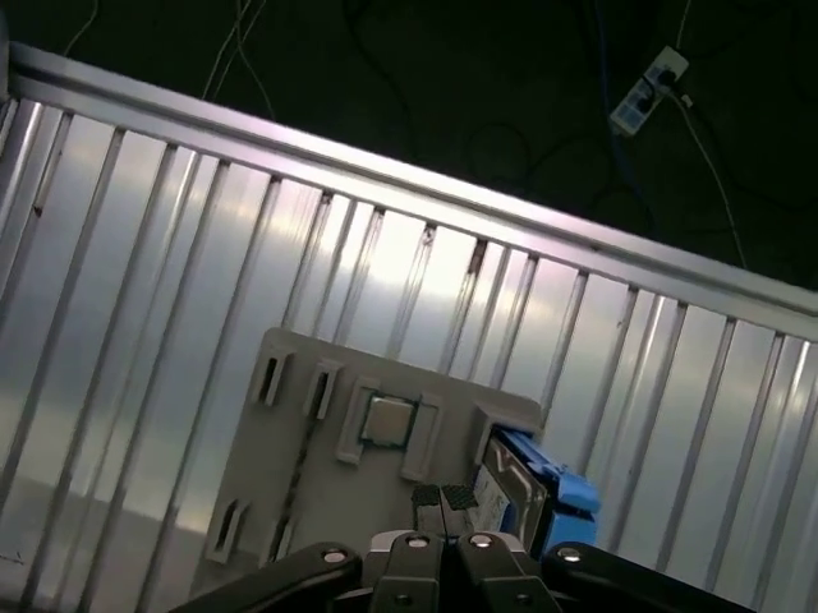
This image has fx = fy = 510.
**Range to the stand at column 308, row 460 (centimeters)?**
Roughly 36.1 cm.

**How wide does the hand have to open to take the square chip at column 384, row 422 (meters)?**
Roughly 0.032 m.

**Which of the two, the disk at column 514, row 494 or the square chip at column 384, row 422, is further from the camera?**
The square chip.

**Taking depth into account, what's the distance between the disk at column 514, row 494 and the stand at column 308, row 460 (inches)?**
Roughly 6.5 in.

